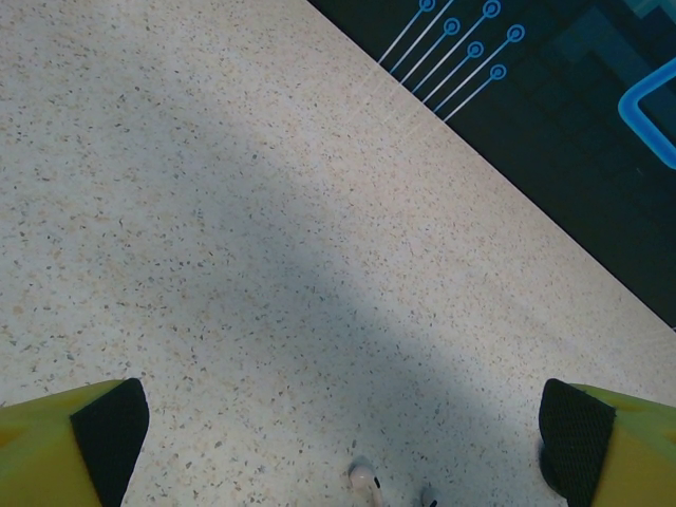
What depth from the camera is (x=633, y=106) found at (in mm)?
445

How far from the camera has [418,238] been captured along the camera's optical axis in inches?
16.13

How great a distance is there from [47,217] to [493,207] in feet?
1.49

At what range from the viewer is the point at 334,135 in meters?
0.41

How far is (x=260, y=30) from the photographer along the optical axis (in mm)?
411

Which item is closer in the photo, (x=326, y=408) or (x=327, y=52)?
(x=326, y=408)

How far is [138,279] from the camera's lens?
0.834 ft

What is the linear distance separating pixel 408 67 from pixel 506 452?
1.409ft

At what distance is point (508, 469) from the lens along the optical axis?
1.146 ft

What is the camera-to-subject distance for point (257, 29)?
1.342 feet

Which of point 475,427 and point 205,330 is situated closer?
point 205,330

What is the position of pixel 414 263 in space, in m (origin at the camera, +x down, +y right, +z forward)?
(0.010, 0.073, 0.391)

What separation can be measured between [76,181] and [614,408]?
0.962 ft

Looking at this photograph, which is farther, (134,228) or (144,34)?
(144,34)

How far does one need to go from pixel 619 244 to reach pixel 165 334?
59.8cm

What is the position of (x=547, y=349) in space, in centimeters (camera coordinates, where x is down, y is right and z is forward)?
(10.6, 23.0, 44.8)

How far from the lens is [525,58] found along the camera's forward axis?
44.8 cm

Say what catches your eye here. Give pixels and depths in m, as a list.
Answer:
- pale pink earbud (364, 481): 0.267 m
